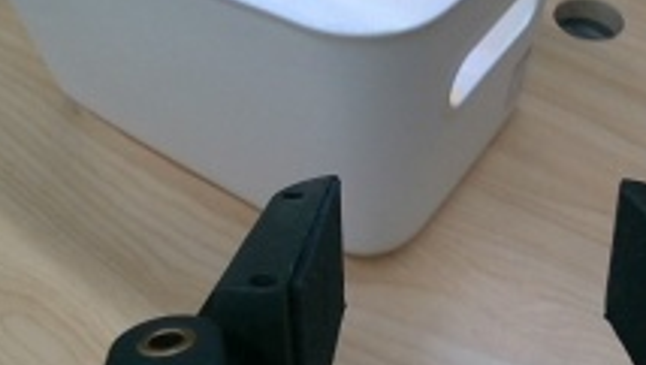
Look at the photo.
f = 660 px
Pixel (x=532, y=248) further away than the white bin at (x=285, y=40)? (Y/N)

Y

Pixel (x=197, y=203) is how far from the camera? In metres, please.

That's 0.363 metres.

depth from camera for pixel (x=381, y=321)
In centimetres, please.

30.8 centimetres, roughly.

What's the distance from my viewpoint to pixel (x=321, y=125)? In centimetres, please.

Close to 25.6 centimetres.

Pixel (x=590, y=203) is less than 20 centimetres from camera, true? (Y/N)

N

